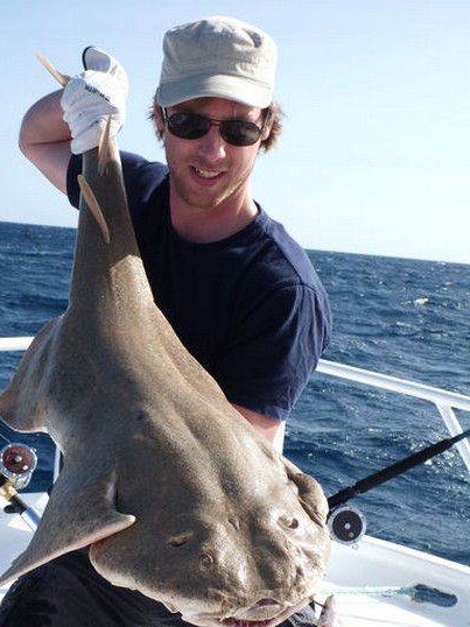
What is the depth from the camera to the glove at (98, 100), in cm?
137.0
